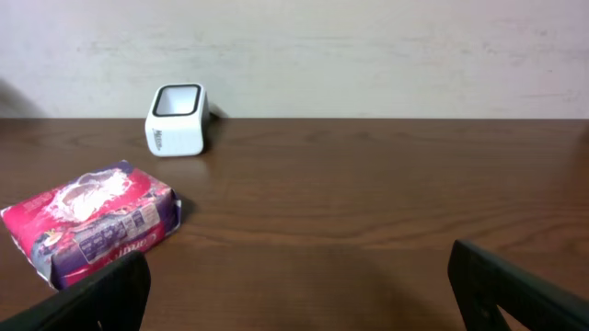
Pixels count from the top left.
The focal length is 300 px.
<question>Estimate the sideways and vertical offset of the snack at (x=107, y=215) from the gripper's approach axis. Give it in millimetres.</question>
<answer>It's 175 millimetres left and 89 millimetres down.</answer>
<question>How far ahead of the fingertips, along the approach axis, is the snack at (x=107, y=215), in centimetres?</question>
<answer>Approximately 16 centimetres.</answer>
